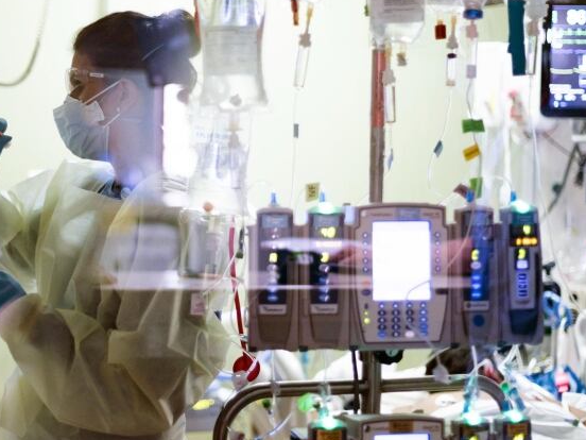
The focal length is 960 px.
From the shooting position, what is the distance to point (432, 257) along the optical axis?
6.68 ft

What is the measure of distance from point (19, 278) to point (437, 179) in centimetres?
98

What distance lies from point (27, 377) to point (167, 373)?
31cm

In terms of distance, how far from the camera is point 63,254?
2.06 meters

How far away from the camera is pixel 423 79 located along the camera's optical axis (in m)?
2.29

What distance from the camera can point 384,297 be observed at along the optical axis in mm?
2012

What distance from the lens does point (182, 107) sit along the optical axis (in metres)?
2.09

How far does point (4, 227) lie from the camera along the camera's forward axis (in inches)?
82.4

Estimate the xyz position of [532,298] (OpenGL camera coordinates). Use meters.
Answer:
(0.51, -0.17, -2.05)

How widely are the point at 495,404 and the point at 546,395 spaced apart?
440 millimetres

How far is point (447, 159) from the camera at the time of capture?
232 centimetres

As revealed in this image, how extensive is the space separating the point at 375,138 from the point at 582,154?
838 mm

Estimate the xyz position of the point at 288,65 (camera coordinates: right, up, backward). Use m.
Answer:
(-0.01, 0.35, -2.19)

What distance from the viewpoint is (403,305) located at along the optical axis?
2015mm

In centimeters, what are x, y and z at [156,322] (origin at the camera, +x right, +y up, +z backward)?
(-29, -22, -205)

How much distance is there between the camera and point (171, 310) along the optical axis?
6.72 ft

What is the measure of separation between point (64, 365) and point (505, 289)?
3.12 feet
